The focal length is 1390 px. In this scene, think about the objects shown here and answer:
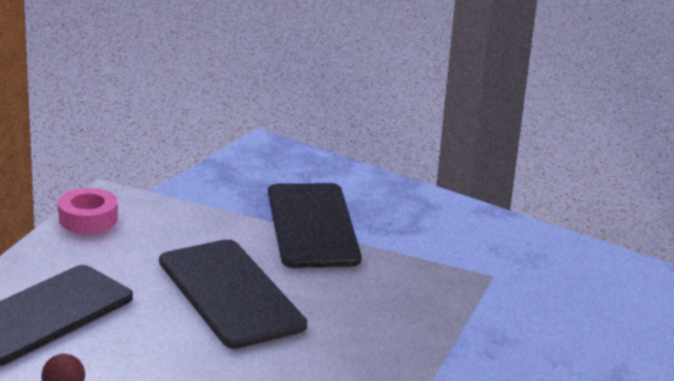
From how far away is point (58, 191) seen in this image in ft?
9.596

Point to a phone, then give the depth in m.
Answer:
[312,226], 1.335 m

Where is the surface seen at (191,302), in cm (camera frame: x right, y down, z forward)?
(-12.6, 9.6, 121.3)

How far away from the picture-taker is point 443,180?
248.4 cm

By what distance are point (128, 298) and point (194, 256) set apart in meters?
0.089

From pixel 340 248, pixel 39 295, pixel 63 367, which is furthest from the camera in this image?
pixel 340 248

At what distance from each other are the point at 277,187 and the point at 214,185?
0.219 feet

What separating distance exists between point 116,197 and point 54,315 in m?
0.194

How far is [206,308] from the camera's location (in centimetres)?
119.8

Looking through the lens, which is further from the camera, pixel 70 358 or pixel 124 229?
pixel 124 229

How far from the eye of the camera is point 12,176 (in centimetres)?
175.8

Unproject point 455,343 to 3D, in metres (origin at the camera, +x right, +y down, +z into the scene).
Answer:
(0.101, 0.130, 1.186)

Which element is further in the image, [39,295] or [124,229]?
[124,229]

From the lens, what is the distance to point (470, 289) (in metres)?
1.263

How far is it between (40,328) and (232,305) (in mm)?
161

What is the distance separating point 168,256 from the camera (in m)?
1.270

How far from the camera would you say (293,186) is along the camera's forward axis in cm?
140.5

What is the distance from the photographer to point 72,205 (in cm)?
133.8
